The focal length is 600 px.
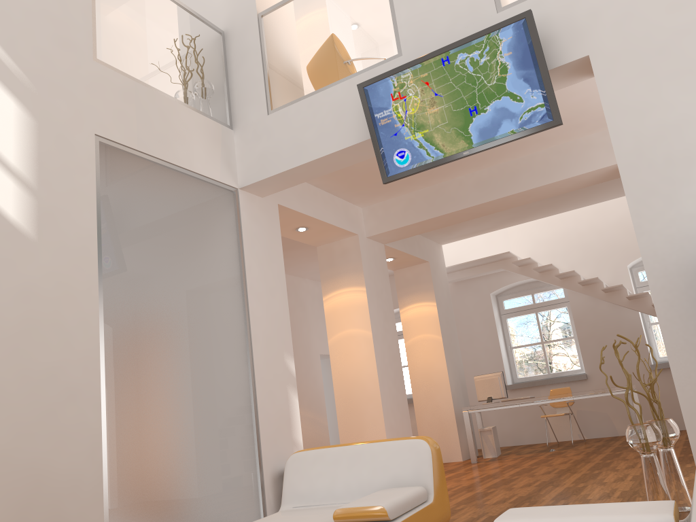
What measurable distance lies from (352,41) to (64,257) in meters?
2.98

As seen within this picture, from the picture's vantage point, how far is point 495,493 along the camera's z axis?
531cm

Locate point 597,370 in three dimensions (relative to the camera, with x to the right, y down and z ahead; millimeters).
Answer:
(4023, 1768, 9708)

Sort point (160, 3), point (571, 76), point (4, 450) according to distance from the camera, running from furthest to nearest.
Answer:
point (160, 3) → point (571, 76) → point (4, 450)

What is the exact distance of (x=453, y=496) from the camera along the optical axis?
216 inches

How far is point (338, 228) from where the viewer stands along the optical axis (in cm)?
717

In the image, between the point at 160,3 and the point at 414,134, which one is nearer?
the point at 414,134

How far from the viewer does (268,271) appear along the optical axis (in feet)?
18.8

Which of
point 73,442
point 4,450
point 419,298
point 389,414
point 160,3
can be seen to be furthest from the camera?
point 419,298

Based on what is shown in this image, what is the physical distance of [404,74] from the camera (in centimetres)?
459

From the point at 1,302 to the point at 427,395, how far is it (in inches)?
265

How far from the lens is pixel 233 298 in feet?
17.1

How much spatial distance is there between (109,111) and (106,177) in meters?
0.54

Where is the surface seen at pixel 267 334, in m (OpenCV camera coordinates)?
(-0.73, 0.67, 5.48)

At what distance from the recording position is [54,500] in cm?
343

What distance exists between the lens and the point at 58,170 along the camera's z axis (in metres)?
3.99

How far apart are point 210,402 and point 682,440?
611 centimetres

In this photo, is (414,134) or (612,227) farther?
(612,227)

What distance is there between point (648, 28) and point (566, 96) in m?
1.59

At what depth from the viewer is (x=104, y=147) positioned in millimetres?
4388

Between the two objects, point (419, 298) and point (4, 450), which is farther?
point (419, 298)

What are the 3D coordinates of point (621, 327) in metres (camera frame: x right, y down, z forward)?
(4.37, 1.06, 9.63)

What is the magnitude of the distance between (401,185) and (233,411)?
351 cm
